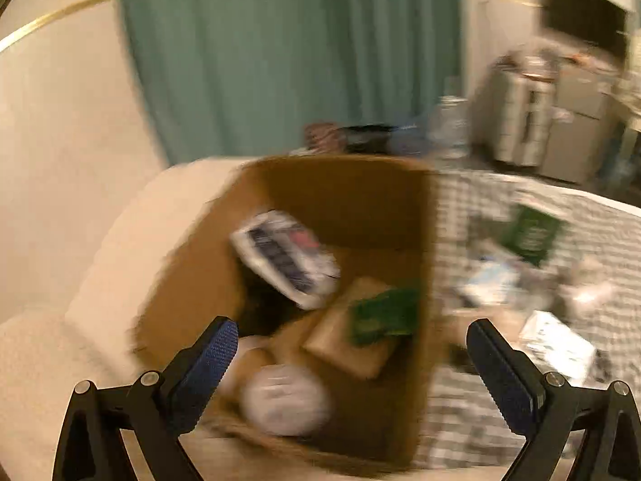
What is the longest dimension of the dark-edged white packet at (x=285, y=259)? Tell me briefly.
Answer: Looks like 0.138 m.
Distance, the dark-edged white packet at (x=285, y=259) to the green packet at (x=385, y=313)? Tell me briefly.
Answer: About 0.128 m apart.
Please tell me the depth of the dark-edged white packet at (x=285, y=259) as seen from the camera. Answer in a sentence.
Answer: I'd estimate 0.313 m.
